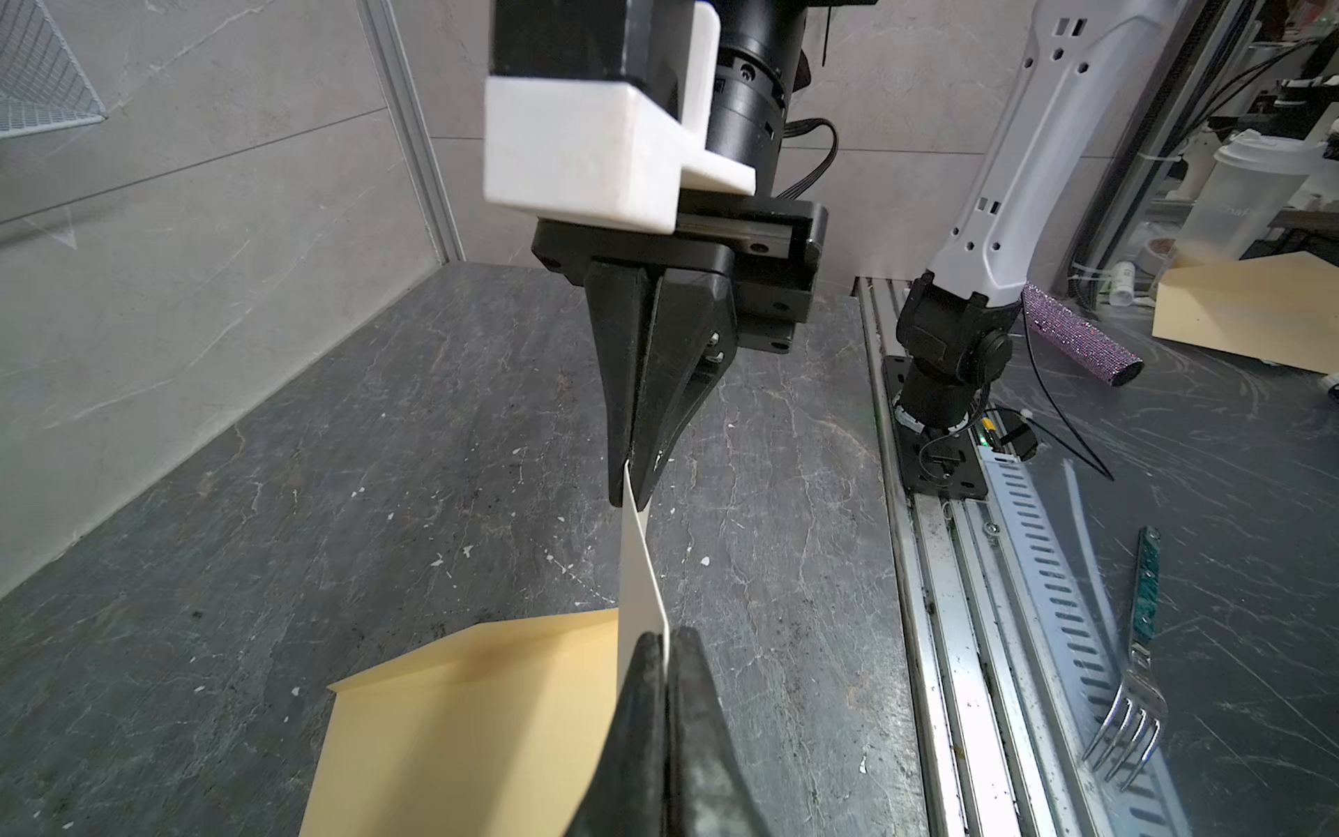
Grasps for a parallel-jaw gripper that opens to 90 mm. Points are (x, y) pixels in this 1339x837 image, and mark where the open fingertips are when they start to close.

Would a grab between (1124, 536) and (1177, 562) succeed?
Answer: No

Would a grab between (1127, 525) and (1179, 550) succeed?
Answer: No

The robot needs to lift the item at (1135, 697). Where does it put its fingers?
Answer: [[1104, 614], [1164, 649]]

